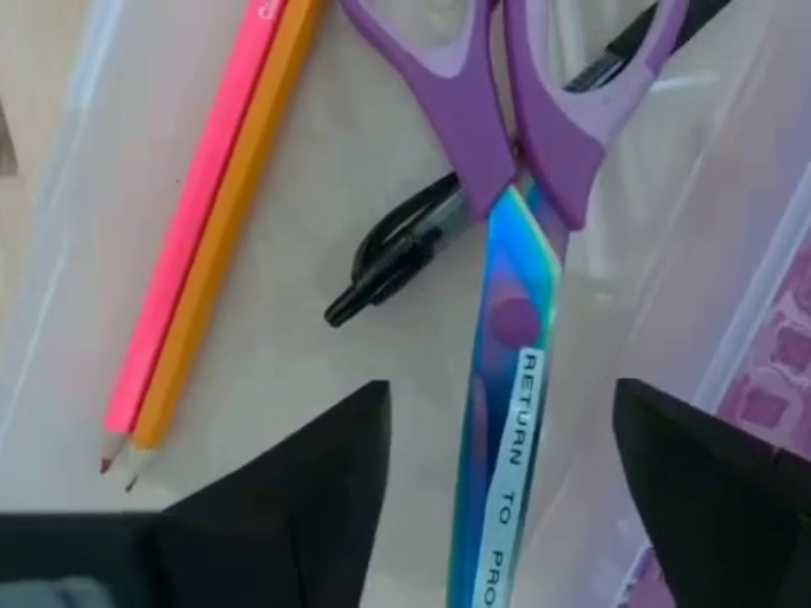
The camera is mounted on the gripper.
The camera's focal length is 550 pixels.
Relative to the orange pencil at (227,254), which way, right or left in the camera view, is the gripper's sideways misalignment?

right

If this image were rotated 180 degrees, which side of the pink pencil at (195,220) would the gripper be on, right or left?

left

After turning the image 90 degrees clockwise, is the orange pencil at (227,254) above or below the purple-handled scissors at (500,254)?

above

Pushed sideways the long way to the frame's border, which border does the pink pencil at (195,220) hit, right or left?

right

